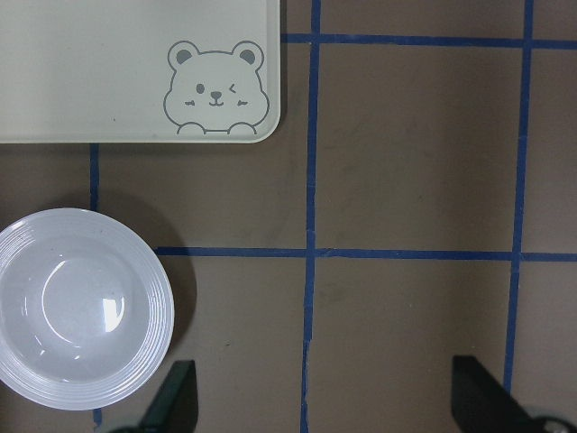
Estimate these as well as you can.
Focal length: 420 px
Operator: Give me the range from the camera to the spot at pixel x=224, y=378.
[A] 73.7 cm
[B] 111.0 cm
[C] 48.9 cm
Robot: [C]
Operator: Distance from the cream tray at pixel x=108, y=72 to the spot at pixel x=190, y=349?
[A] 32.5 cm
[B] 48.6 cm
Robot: [A]
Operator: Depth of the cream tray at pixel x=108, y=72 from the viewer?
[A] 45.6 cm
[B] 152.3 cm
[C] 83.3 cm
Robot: [A]
